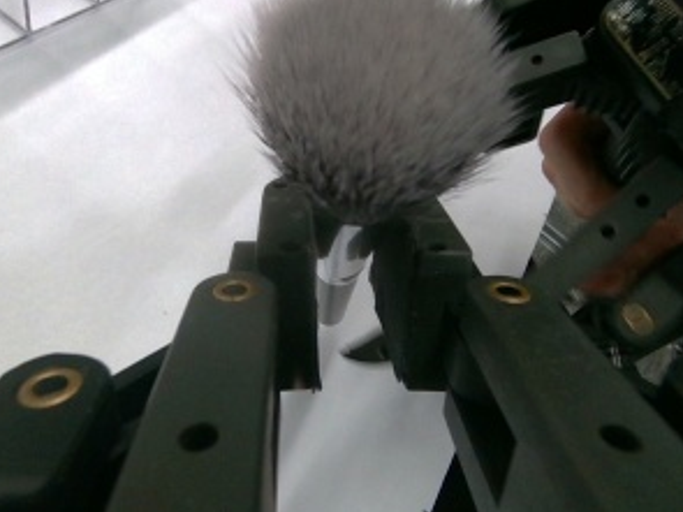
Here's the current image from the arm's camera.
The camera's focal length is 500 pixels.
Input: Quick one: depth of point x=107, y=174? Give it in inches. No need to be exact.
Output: The depth is 8 in.
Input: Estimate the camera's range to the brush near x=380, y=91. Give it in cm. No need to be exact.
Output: I'd estimate 8 cm.
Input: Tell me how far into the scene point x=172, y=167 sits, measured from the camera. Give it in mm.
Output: It's roughly 223 mm from the lens.
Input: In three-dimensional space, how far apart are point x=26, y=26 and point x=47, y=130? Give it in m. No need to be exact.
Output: Looks like 0.05 m.
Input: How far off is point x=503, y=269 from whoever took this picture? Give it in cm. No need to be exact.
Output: I'd estimate 28 cm.
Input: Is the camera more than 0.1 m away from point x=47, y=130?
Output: Yes.
